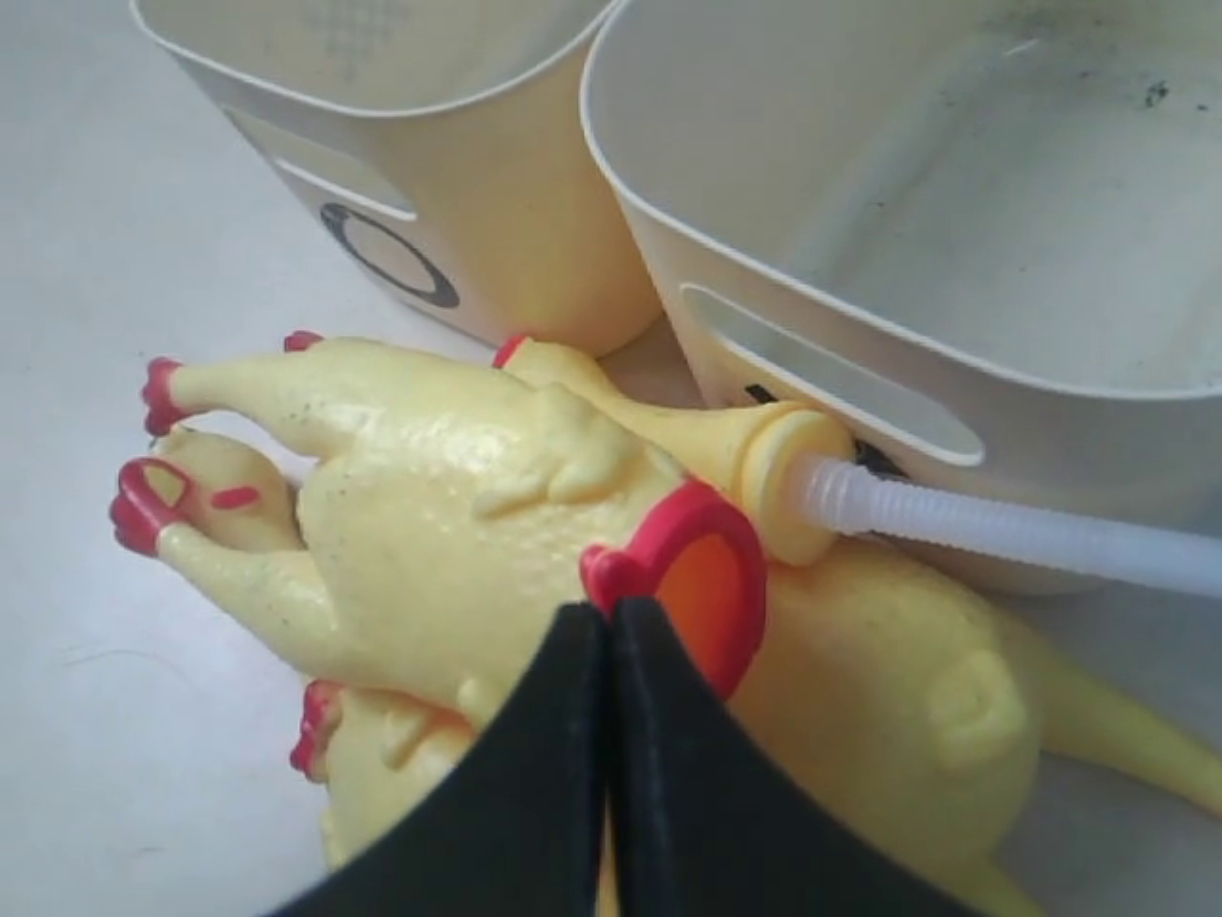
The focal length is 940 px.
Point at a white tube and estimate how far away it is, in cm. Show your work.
Location: (846, 501)
Endpoints: (1002, 558), (1013, 504)
Apparent size = √((1013 − 1002)² + (558 − 504)²) = 55 px
Real size ≈ 1.2 cm
Distance from the camera = focal length × real size ÷ apparent size = 940 × 1.2 ÷ 55 = 20.5 cm
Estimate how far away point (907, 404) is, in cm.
21.3
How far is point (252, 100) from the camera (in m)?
0.273
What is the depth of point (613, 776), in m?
0.098
